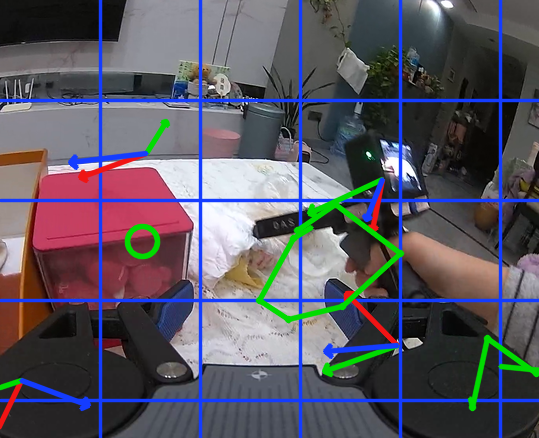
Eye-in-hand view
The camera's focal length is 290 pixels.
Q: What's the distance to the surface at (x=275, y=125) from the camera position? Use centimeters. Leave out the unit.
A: 175
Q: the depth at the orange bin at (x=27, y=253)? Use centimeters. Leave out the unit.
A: 13
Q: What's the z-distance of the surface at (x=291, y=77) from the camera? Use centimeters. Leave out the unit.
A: 216
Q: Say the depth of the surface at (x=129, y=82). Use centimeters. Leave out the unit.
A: 155
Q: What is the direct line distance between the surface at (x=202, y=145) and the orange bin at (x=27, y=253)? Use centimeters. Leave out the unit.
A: 146
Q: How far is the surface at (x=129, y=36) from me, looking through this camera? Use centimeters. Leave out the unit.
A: 137
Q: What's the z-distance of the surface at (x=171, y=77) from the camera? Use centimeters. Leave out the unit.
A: 169
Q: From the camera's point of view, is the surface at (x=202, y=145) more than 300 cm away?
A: No.
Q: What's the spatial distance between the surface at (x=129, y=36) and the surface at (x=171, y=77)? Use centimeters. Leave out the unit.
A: 42
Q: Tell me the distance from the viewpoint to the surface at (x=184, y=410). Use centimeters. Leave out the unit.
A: 5
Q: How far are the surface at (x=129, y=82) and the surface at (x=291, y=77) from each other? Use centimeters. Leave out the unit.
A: 124
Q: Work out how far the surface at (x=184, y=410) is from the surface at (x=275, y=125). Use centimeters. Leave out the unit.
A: 181
